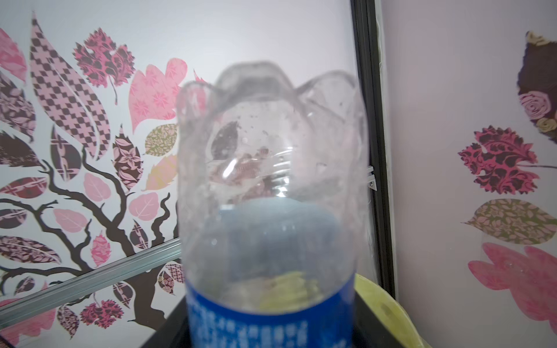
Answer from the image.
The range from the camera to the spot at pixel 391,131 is 41.4 cm.
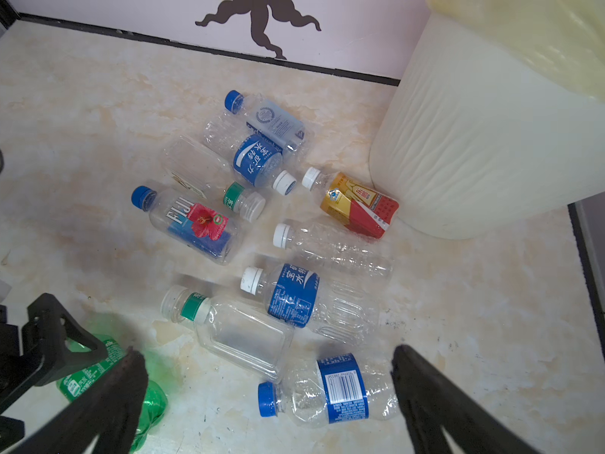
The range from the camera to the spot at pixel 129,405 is 7.9 cm.
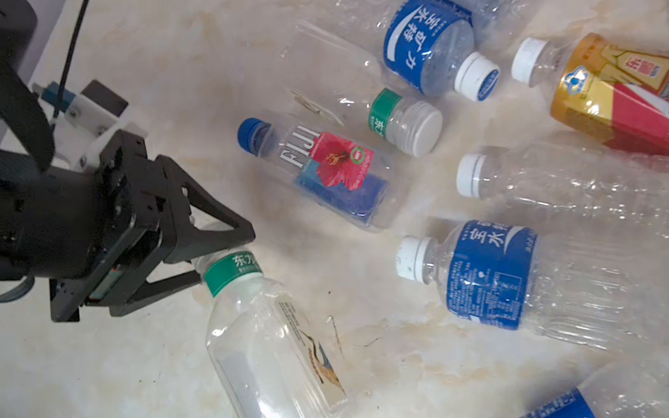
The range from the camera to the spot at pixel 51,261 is 21.8 cm.
